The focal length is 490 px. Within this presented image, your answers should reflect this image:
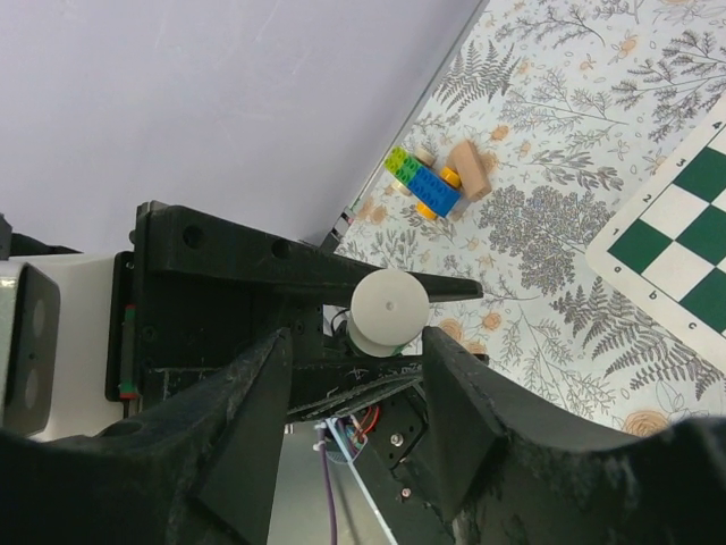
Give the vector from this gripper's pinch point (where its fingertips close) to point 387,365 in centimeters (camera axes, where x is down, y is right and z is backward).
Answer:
(1.4, 1.1, -2.9)

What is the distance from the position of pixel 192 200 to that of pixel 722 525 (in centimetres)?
73.0

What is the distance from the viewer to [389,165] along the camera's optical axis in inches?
24.30

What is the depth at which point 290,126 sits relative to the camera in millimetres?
709

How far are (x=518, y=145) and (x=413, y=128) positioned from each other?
184mm

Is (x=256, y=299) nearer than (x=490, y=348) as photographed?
Yes

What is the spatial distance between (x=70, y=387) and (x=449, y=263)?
1.519 feet

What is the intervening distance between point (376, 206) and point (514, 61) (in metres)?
0.251

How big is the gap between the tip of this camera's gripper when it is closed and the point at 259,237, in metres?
0.053

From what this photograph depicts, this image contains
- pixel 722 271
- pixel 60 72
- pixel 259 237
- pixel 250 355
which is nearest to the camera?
pixel 250 355

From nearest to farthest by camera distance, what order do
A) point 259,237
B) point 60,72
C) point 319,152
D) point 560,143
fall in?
point 259,237, point 560,143, point 60,72, point 319,152

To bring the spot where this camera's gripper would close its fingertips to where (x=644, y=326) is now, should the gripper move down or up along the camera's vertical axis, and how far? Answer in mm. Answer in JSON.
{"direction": "down", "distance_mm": 24}

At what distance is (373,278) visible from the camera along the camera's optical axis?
5.80 inches

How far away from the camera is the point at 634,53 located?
471mm

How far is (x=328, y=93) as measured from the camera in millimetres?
708

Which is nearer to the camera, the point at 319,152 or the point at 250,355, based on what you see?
the point at 250,355

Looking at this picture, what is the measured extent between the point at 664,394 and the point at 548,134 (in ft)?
0.922

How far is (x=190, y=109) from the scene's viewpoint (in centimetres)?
63.7

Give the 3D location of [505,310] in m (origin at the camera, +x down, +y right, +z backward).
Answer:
(0.038, 0.143, -0.494)

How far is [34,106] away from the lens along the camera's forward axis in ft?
1.836

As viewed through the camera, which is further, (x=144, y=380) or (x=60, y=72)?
(x=60, y=72)

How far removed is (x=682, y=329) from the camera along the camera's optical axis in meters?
0.374

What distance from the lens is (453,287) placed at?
192mm

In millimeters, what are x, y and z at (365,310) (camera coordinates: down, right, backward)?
(11, 1, -145)

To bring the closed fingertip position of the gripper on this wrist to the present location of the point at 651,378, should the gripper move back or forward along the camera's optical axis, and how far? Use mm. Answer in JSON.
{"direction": "forward", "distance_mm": 231}

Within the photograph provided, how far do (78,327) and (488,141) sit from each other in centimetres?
51.5

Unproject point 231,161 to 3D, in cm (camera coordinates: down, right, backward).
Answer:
(-15.7, -18.6, -69.7)
